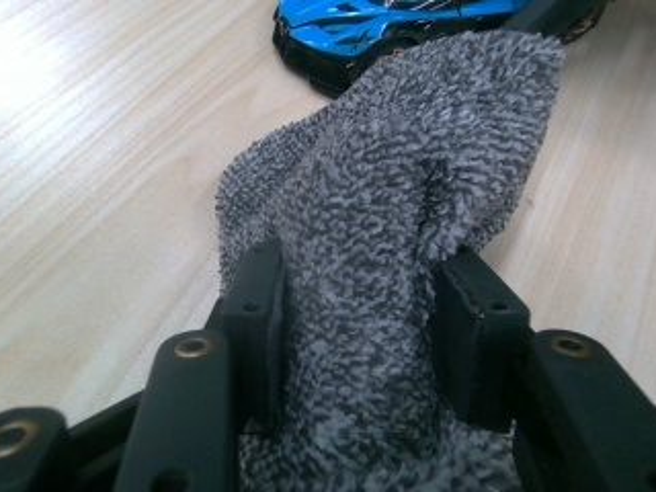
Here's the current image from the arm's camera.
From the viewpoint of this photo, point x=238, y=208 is 0.13m away.
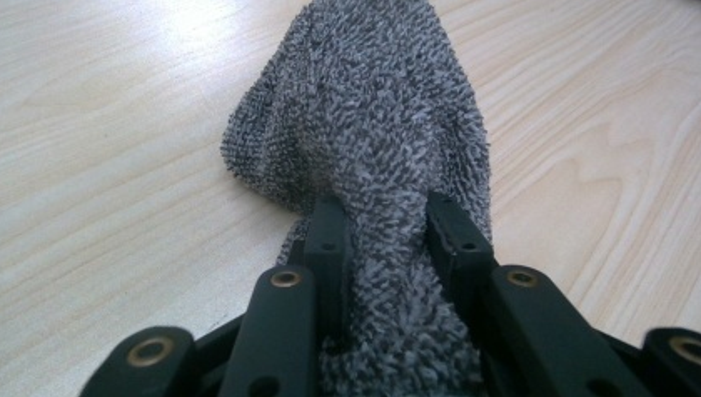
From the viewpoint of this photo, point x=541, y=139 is 0.18m away.
